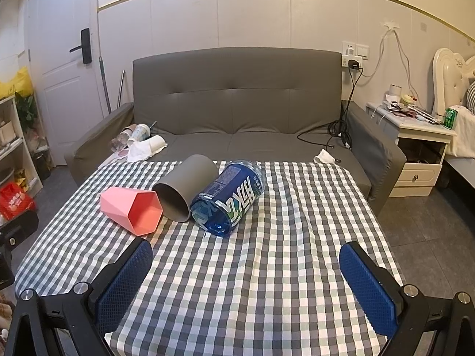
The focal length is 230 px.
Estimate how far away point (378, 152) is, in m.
0.747
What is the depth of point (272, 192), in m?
0.381
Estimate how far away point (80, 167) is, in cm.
77.4
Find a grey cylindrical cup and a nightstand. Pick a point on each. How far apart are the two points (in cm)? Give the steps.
Grey cylindrical cup: pixel (172, 198), depth ≈ 34.6 cm
Nightstand: pixel (418, 170), depth ≈ 101.0 cm
Difference across the image ≈ 109.4 cm
Depth difference = 101.0 − 34.6 = 66.4 cm
Straight-line distance = √(difference across the image² + depth difference²) = √(109.4² + 66.4²) = 128.0 cm
